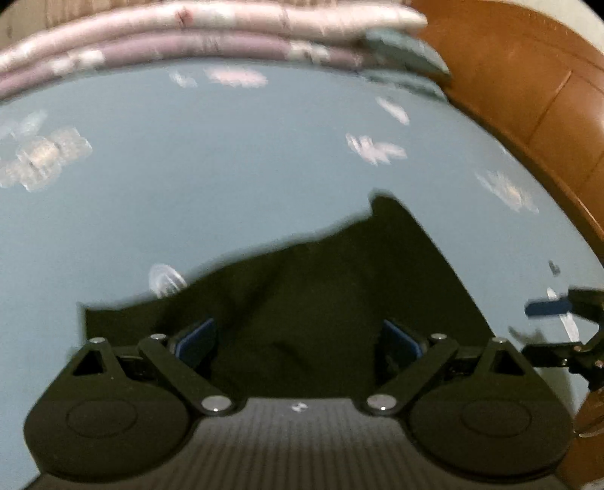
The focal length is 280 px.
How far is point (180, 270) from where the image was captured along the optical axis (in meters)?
0.219

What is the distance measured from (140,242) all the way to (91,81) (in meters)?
0.665

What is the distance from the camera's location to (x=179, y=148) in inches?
13.09

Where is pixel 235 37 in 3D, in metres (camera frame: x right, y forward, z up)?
(-0.195, 0.662, 0.671)

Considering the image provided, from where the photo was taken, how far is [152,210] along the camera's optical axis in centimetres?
25.4

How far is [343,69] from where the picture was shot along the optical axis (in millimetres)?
846

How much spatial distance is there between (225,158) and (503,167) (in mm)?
752

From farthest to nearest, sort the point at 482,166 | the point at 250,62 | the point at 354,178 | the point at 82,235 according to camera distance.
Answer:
the point at 250,62 > the point at 482,166 > the point at 354,178 > the point at 82,235

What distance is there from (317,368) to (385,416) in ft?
0.368

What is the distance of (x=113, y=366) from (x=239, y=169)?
29.0 cm

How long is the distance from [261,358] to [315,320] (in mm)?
43

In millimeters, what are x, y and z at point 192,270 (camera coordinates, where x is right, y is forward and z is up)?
(-88, 222, -15)

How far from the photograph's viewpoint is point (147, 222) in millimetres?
243

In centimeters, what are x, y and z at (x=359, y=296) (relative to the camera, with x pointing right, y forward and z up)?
(4.4, 19.9, -3.2)

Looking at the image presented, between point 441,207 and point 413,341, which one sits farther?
point 441,207

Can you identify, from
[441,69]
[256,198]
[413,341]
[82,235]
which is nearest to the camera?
[413,341]

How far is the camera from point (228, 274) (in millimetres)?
188

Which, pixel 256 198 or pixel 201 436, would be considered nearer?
pixel 201 436

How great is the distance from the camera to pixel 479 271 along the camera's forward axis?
30.5 cm

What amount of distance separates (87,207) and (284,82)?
55.1 cm

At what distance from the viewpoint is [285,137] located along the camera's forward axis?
398 millimetres

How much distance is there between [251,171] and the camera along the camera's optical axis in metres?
0.326

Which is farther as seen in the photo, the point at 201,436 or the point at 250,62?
the point at 250,62
